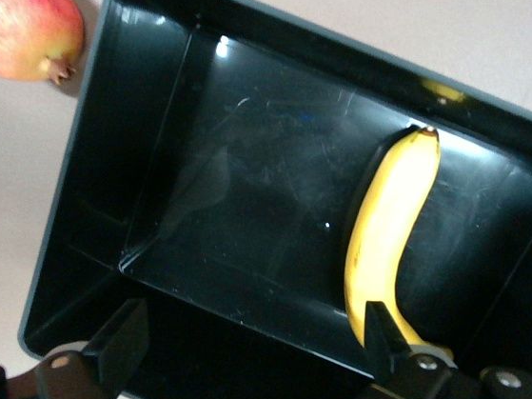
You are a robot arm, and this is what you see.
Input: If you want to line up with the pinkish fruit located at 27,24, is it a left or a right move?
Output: left
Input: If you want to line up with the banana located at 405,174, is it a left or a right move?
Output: right
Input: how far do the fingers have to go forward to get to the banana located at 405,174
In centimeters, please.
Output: About 8.4 centimeters along the axis.
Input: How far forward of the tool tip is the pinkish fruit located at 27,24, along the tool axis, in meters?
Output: Approx. 0.074 meters.
